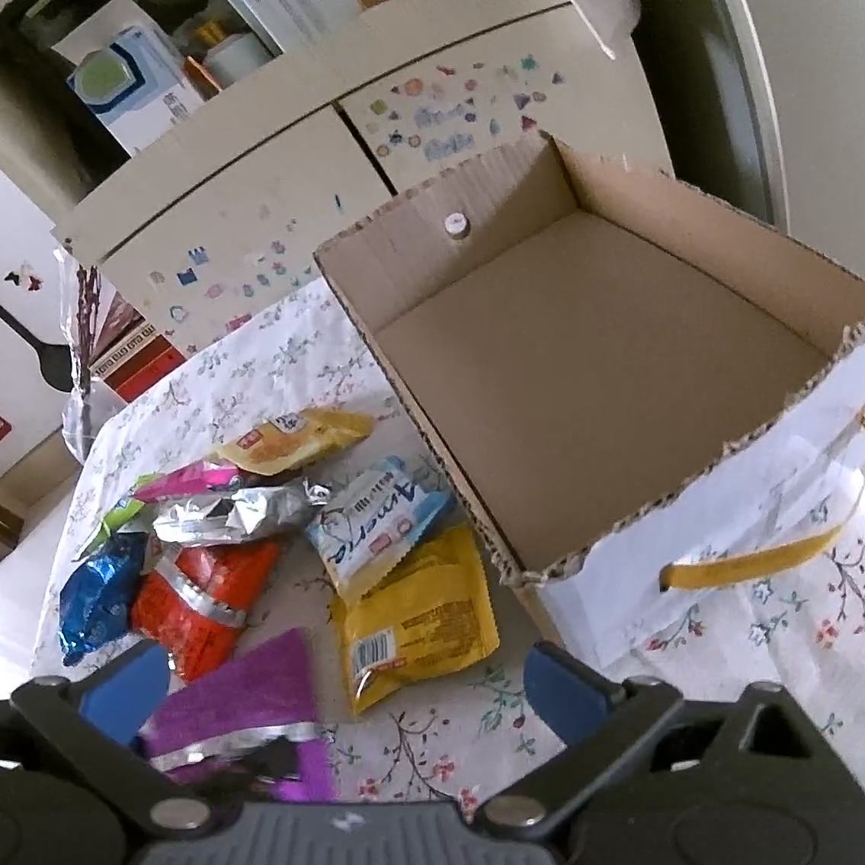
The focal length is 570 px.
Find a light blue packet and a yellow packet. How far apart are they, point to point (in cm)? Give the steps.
Light blue packet: pixel (377, 527), depth ≈ 26.4 cm
Yellow packet: pixel (415, 618), depth ≈ 23.1 cm
Gap in the image plane ≈ 4.0 cm
Depth gap = 26.4 − 23.1 = 3.3 cm
Total distance = √(gap in the image plane² + depth gap²) = √(4.0² + 3.3²) = 5.2 cm
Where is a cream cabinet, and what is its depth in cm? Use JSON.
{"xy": [240, 206], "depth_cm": 41.9}
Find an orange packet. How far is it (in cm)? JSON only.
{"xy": [202, 603], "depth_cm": 28.2}
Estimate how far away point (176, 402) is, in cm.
50.0
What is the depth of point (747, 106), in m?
0.291
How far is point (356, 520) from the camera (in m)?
0.278
